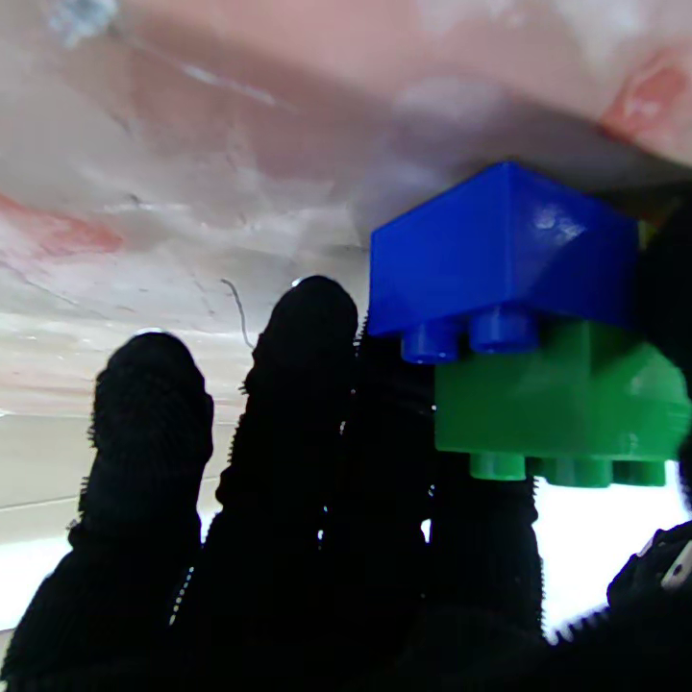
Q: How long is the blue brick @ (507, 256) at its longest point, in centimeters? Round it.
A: It's 4 centimeters long.
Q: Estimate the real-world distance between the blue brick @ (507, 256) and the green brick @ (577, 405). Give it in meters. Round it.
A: Best guess: 0.02 meters.
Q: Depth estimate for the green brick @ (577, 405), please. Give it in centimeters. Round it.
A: Around 7 centimeters.
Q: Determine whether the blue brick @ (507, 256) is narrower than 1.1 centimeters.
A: No.
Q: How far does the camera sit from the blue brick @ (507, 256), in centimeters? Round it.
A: Depth: 7 centimeters.
